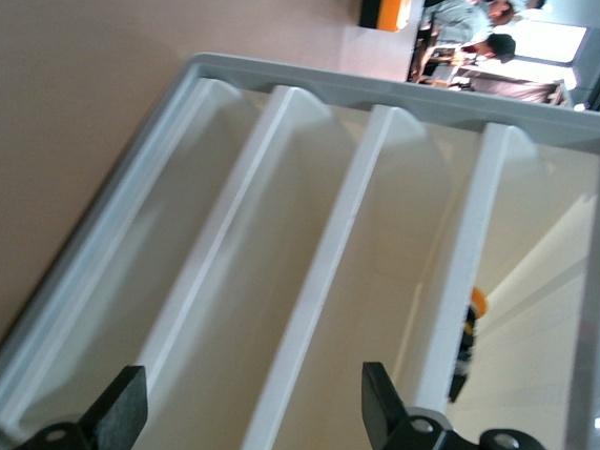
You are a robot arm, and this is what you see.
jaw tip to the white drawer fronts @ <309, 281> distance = 5.4 cm
